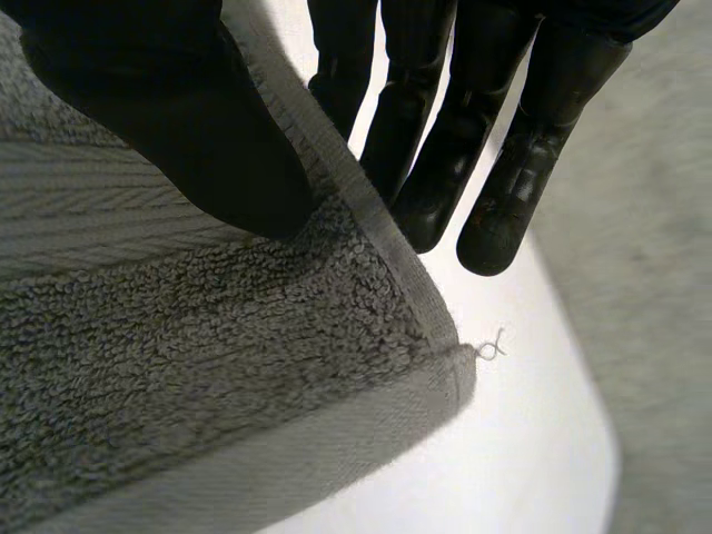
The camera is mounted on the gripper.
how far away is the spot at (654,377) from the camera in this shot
I'd estimate 21.0 in.
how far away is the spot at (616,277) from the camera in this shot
I'd estimate 21.1 in.
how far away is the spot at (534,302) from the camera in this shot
I'd estimate 20.9 in.
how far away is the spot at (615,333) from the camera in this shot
I'd estimate 21.6 in.
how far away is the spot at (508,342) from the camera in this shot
I'd estimate 17.5 in.
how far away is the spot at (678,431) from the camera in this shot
I'd estimate 20.8 in.
